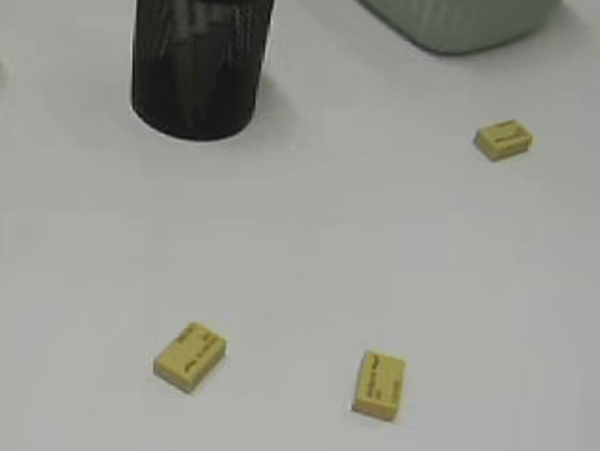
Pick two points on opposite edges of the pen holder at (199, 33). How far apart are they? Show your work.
Actual span ≈ 7.5 cm
Edges: (134, 29), (266, 36)
Span in pixels = sqrt((266 - 134)^2 + (36 - 29)^2) = 132 px
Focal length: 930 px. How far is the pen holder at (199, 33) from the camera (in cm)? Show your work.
Distance from the camera = focal length * actual span / span in pixels = 930 * 7.5 / 132 = 52.8 cm
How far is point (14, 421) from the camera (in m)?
0.412
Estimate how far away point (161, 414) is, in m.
0.427
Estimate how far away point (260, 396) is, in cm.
44.2
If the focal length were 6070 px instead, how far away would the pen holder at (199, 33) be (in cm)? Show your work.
Distance from the camera = focal length * actual span / span in pixels = 6070 * 7.5 / 132 = 344.9 cm
